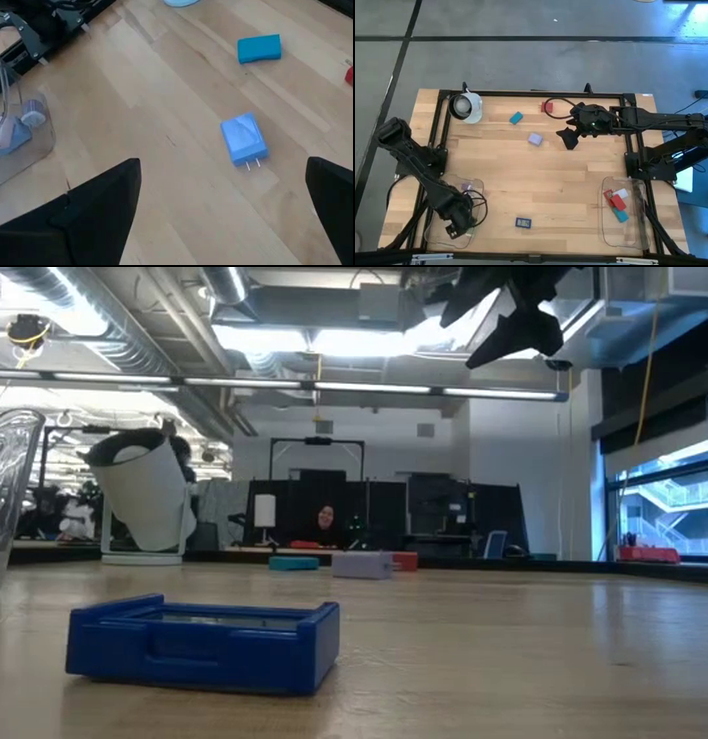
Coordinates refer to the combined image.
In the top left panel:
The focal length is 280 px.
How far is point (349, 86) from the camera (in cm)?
36.4
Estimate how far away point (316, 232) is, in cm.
30.7
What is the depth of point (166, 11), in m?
0.522
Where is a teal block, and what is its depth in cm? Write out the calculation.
Location: (260, 48)
Edge pixels: (238, 51), (281, 45)
Apparent size = √((281 − 238)² + (51 − 45)²) = 43 px
True size ≈ 6.3 cm
Distance = focal length × true size ÷ apparent size = 280 × 6.3 ÷ 43 = 41.0 cm
